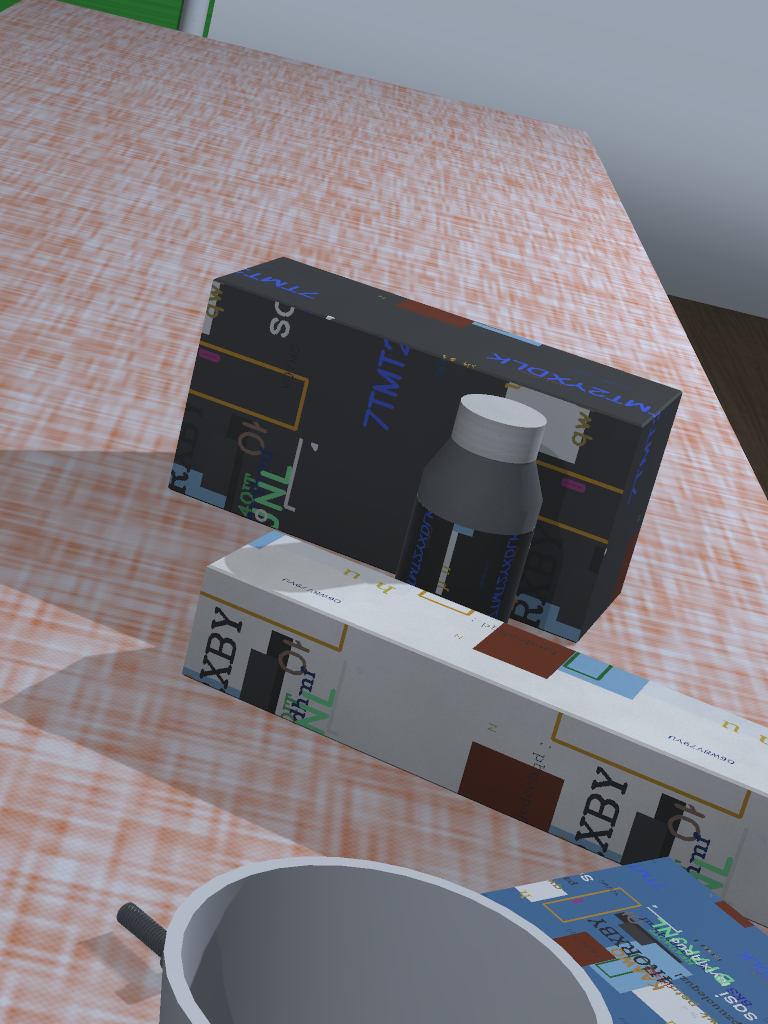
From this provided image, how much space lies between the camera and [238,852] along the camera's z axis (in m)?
0.534

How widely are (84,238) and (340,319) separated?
40.5 cm

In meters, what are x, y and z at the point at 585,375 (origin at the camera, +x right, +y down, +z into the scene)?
(0.076, -0.051, 0.740)

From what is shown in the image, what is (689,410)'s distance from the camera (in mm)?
1068

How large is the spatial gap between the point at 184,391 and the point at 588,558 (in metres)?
0.250

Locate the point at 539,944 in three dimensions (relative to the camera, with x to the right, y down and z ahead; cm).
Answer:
(2.9, 8.1, 37.0)

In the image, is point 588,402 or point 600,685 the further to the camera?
point 588,402

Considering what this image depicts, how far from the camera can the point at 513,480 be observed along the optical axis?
2.151 feet

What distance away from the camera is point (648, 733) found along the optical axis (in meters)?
0.573

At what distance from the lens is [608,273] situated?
1.347 metres

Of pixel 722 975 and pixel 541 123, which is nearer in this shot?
pixel 722 975

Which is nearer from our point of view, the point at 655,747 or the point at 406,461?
the point at 655,747

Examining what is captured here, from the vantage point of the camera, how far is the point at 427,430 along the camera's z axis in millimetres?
726

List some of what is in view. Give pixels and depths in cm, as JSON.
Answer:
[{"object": "bottle", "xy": [477, 507], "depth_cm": 65.3}]

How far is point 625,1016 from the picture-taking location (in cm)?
45.7

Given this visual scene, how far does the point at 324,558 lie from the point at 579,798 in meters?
0.120

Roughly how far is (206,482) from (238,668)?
0.163 m

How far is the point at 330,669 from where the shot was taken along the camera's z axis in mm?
601
